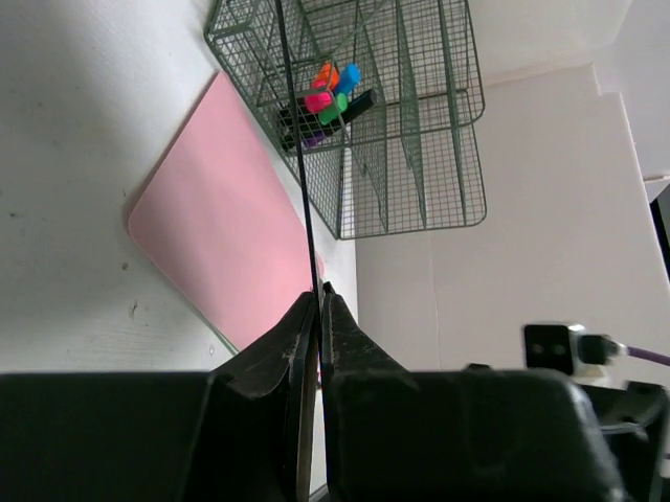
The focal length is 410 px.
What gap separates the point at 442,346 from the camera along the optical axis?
0.787m

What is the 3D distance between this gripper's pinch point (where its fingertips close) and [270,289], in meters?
0.295

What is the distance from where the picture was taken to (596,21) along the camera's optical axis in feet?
2.315

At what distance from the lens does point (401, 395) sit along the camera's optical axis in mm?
33

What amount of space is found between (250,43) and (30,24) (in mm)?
269

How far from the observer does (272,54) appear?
50.0cm

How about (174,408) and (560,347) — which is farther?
(560,347)

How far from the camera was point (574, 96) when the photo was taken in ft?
2.638

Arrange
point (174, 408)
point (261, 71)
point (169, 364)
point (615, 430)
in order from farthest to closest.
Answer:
point (261, 71), point (169, 364), point (615, 430), point (174, 408)

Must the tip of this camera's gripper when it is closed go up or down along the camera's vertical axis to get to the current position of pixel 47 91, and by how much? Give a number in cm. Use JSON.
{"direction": "up", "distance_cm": 10.4}

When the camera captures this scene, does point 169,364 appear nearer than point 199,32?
Yes

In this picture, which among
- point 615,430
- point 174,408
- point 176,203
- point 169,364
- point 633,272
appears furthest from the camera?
point 633,272

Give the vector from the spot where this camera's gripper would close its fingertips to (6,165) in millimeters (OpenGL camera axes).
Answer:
(-151, 59, -42)

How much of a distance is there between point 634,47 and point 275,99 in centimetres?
73.8

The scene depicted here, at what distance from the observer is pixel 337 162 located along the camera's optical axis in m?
0.743

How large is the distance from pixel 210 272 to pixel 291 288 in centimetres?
16.5

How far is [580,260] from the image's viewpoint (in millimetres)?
740

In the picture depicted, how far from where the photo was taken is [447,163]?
2.819ft

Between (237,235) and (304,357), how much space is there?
1.008 ft

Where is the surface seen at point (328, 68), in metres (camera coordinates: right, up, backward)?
(-0.011, 0.205, -0.443)

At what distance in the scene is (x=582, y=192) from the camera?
30.03 inches

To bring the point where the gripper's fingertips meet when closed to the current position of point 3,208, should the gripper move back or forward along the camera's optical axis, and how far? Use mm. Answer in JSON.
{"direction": "forward", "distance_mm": 39}

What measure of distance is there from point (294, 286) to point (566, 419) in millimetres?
475

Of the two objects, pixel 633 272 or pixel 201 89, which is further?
pixel 633 272

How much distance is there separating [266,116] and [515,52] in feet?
1.852

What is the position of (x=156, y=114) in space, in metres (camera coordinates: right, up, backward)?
(-0.132, 0.104, -0.295)

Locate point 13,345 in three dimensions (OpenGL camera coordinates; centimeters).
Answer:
(-15.0, -4.1, -18.7)
